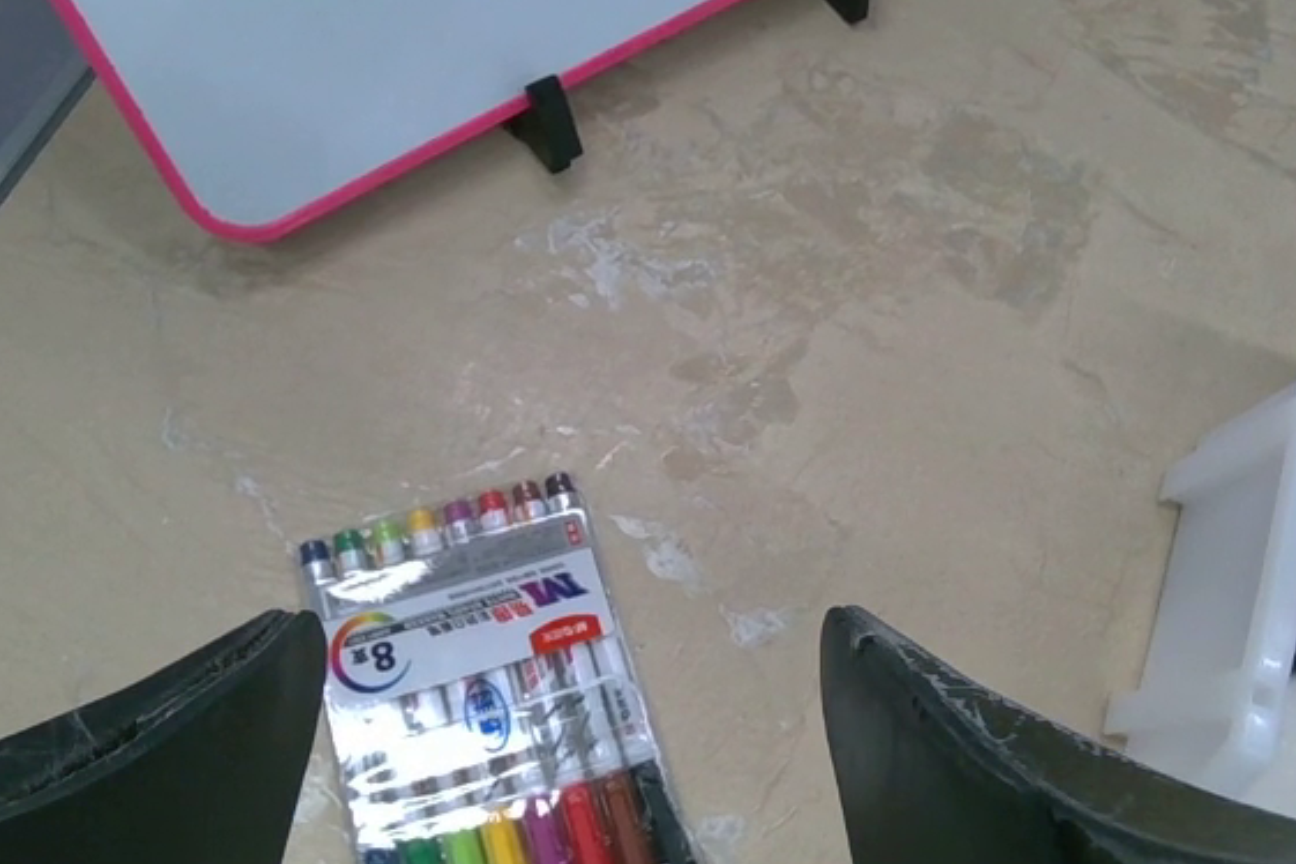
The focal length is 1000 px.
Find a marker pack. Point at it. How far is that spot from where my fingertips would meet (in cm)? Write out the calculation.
Where the fingertips would meet: at (568, 633), depth: about 14.8 cm
Marker pack: at (520, 835), depth: about 30.1 cm
Forward = object depth - fingertip depth = 30.1 - 14.8 = 15.3 cm
Right of the fingertips: about -2.2 cm
Down from the fingertips: about 8.8 cm
Straight-line distance = sqrt(forward^2 + right^2 + down^2) = sqrt(15.3^2 + (-2.2)^2 + 8.8^2) = 17.8 cm
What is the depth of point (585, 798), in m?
0.30
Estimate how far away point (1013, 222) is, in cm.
40.0
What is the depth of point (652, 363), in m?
0.37
